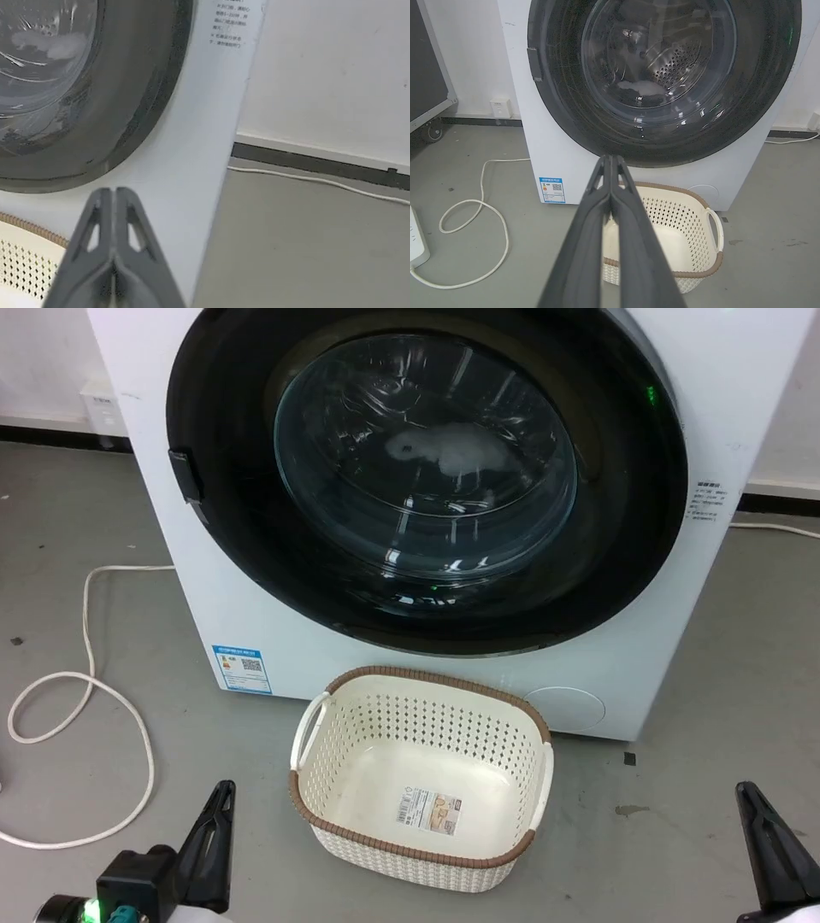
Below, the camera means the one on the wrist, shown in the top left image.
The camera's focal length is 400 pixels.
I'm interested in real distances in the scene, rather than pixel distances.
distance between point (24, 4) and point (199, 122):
0.239 metres.
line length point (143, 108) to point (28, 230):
0.304 metres.
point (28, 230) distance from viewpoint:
0.546 metres.
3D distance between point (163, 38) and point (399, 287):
0.687 metres.
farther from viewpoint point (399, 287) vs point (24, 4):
Point (399, 287).
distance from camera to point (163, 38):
0.355 metres.
